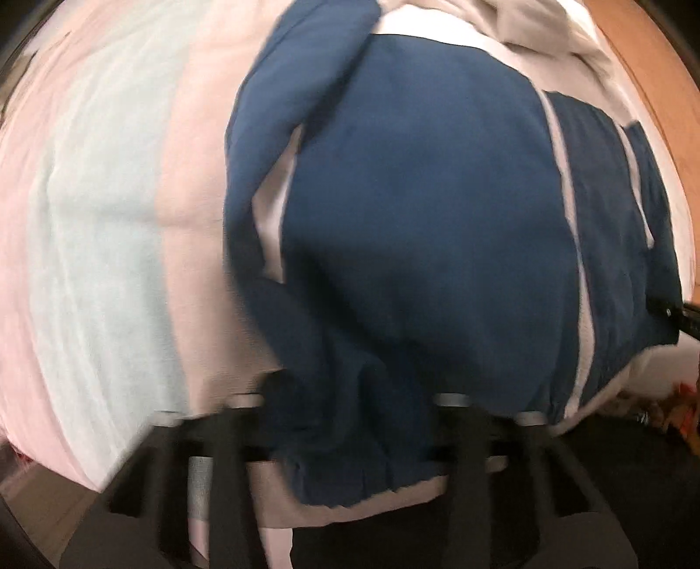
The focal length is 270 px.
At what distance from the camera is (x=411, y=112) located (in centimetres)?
12.5

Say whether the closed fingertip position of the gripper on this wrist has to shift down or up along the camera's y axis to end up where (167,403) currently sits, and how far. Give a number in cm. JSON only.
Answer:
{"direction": "down", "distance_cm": 2.7}

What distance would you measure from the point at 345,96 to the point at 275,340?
132 mm

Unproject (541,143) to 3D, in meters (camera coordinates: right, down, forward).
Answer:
(0.141, -0.105, 0.137)

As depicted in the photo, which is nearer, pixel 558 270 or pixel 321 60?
pixel 321 60

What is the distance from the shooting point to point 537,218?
13.5 cm

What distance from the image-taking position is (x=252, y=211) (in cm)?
11.7

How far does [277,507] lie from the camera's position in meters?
0.12

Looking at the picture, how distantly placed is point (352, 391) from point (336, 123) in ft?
0.44

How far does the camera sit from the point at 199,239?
0.386 ft

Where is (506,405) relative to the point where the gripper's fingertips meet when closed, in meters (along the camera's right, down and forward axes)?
(0.098, 0.037, 0.003)

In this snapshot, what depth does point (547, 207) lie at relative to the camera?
0.14m

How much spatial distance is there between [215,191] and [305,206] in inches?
1.98

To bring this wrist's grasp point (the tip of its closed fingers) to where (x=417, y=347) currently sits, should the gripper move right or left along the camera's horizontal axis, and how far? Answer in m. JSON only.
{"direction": "right", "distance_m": 0.035}

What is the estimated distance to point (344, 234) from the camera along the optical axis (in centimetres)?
12.1

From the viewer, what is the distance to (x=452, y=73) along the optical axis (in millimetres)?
128

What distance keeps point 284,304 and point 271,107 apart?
97 mm

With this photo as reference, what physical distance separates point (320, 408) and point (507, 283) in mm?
117

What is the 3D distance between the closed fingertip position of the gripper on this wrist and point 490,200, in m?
0.12

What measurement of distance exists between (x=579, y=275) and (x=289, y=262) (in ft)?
0.64

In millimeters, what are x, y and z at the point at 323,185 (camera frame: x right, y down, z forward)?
(-11, -49, 122)

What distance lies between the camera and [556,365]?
5.58 inches

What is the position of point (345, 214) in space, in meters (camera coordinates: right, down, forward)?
(-0.001, -0.034, 0.122)
